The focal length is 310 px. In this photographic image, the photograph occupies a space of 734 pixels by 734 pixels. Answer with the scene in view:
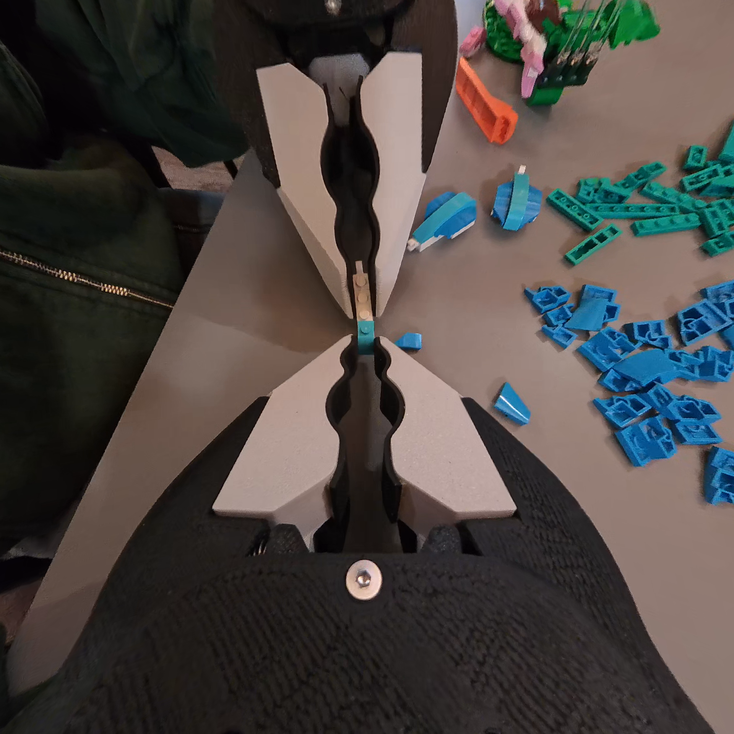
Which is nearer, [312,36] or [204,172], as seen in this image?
[312,36]

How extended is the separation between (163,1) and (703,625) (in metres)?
0.414

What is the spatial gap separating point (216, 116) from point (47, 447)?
0.267 meters

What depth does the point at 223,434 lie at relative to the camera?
0.273ft

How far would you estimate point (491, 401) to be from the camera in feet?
0.498

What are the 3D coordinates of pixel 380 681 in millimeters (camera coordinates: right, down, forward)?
(2, 41, 40)

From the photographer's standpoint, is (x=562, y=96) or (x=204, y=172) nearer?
(x=562, y=96)

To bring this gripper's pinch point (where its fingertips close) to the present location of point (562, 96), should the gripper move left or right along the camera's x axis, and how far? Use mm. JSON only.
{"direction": "right", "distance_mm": 133}

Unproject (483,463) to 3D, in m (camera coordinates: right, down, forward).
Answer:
(0.028, 0.023, 0.075)

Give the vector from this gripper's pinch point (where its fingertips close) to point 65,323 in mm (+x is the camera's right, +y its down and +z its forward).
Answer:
(-199, -15, 50)

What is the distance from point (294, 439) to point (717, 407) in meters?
0.190

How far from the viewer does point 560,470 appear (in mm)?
140

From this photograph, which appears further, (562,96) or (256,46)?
(562,96)

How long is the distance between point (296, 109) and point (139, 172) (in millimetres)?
221

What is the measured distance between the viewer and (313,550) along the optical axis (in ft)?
0.456

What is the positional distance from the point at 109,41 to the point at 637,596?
0.445m

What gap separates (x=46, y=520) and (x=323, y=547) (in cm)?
21.8

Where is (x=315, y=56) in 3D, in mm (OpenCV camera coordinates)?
(-21, -129, 128)

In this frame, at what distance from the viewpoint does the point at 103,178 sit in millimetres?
214

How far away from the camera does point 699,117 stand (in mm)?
194

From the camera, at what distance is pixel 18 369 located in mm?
181

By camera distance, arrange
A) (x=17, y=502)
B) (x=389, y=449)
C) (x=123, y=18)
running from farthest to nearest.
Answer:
(x=123, y=18) → (x=17, y=502) → (x=389, y=449)

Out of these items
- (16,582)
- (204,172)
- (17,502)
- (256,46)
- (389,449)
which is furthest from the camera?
(204,172)

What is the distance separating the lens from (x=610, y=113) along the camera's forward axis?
0.201m

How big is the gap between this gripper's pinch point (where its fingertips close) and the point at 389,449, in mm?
82

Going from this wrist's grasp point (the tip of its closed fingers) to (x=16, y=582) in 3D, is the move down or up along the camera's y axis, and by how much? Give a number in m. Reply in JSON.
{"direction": "down", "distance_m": 0.235}

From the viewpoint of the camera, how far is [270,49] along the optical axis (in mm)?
116
